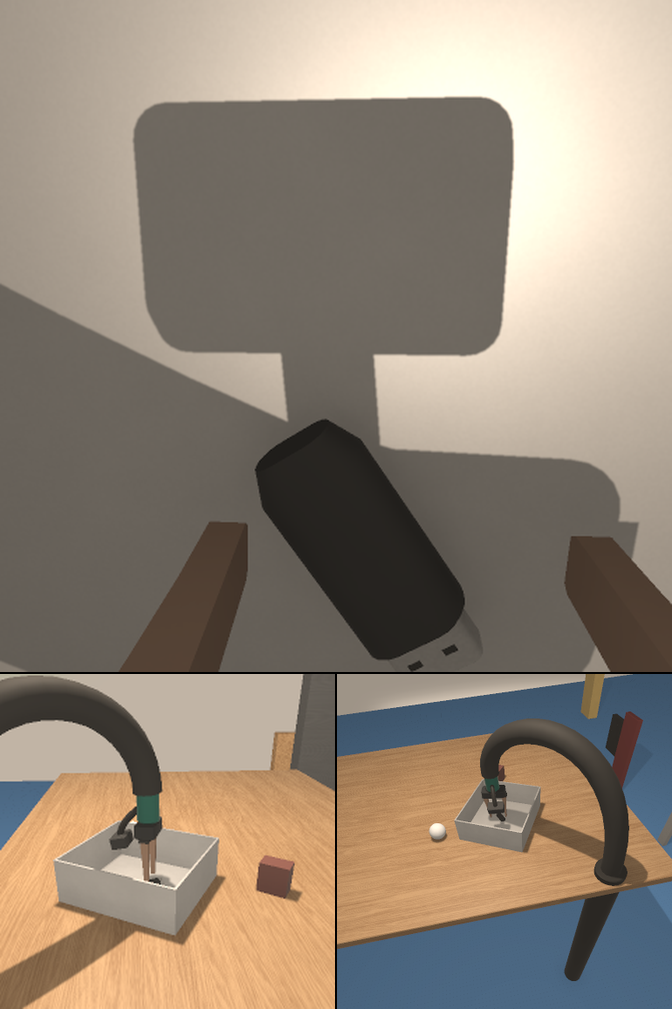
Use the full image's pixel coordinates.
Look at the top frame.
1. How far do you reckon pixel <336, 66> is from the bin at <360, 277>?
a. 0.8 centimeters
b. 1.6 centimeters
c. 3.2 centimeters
c
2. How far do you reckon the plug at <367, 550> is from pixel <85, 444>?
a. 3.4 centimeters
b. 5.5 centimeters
b
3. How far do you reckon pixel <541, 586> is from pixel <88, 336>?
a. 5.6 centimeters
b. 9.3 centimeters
b
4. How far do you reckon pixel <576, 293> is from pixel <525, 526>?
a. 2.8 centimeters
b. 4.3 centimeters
b
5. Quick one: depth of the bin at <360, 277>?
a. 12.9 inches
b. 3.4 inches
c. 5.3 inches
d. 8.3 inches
b
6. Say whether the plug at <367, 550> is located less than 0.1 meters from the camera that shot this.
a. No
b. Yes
b
